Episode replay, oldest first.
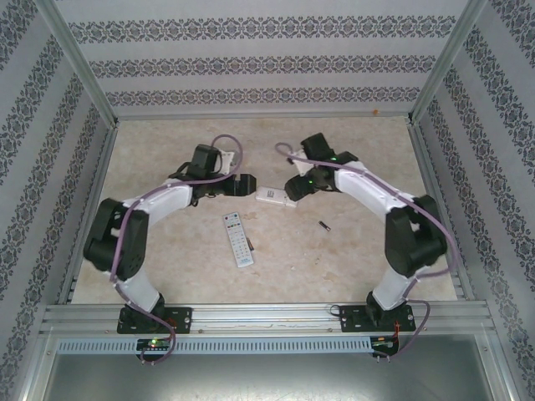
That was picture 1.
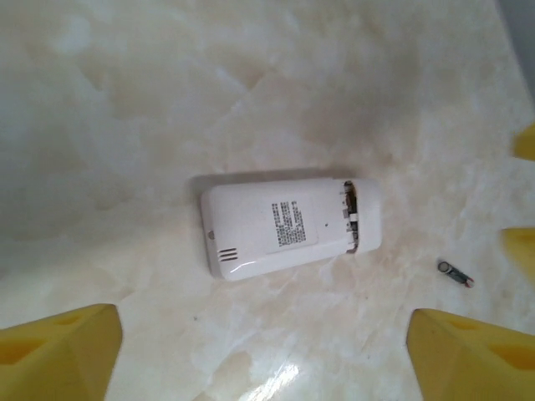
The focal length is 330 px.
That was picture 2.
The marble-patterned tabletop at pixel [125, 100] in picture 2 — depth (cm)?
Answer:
Approx. 17.8 cm
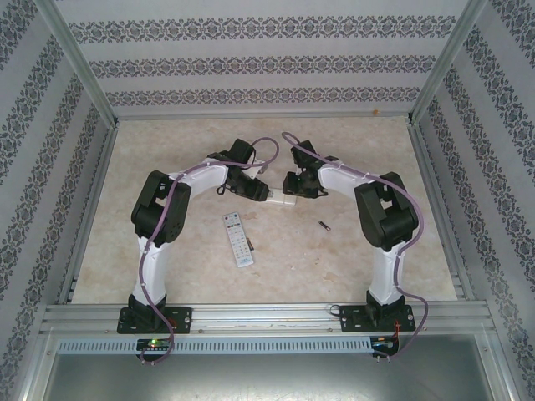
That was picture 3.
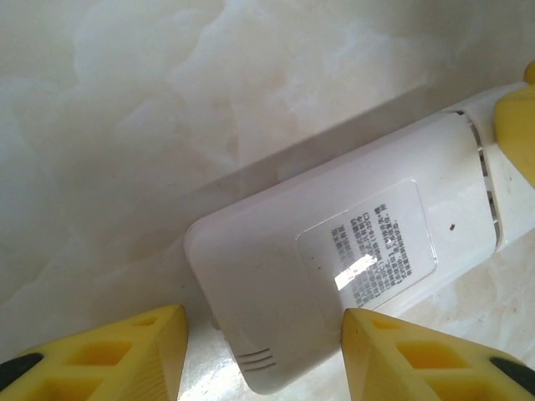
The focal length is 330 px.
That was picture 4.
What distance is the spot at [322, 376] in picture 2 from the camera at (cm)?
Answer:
Approx. 21.2 cm
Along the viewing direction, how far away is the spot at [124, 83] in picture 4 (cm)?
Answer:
Approx. 8.4 cm
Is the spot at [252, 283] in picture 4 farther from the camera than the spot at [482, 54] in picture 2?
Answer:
No
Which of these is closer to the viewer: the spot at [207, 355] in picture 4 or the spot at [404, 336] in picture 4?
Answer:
The spot at [404, 336] in picture 4
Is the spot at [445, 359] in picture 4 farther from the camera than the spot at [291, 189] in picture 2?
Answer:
No
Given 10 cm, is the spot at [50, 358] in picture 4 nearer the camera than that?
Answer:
Yes
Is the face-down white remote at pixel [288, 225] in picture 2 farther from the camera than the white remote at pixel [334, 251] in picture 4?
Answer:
Yes
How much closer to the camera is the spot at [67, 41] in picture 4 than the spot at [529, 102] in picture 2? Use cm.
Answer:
40.8 cm
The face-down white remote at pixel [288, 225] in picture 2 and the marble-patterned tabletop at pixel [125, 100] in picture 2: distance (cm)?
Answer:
Approx. 11.6 cm
